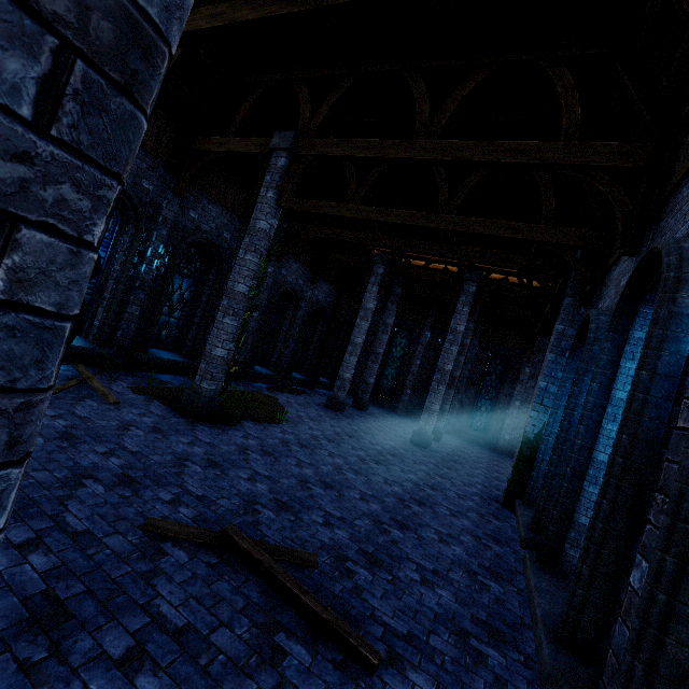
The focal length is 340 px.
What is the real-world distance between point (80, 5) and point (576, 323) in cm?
1043

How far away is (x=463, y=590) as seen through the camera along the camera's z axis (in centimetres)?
450

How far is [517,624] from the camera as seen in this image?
4.14 metres

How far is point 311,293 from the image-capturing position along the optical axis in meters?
17.6

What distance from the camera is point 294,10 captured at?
4645 mm

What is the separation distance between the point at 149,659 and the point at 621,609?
3445 mm

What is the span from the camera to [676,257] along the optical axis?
322cm

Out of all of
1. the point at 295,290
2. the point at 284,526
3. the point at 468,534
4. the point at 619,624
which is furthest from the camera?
the point at 295,290

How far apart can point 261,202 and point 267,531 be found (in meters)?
7.02

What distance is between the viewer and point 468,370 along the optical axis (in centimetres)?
2053

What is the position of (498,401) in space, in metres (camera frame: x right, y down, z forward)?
(8.86, 3.24, 19.75)

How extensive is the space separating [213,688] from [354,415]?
13587 mm

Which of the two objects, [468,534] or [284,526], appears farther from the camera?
[468,534]

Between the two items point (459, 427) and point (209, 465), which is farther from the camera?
point (459, 427)

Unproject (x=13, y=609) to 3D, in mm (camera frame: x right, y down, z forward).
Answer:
(-2327, 1866, 2422)

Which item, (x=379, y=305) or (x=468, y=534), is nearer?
(x=468, y=534)

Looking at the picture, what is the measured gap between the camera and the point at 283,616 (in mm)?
3137

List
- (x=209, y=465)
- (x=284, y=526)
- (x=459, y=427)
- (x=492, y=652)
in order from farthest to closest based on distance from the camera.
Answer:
1. (x=459, y=427)
2. (x=209, y=465)
3. (x=284, y=526)
4. (x=492, y=652)

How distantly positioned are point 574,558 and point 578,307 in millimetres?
6656

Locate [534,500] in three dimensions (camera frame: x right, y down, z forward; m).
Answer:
(3.97, 3.25, 7.19)

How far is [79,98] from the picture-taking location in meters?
0.80

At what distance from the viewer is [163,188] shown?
31.7 ft

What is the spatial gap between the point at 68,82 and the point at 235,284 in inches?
301
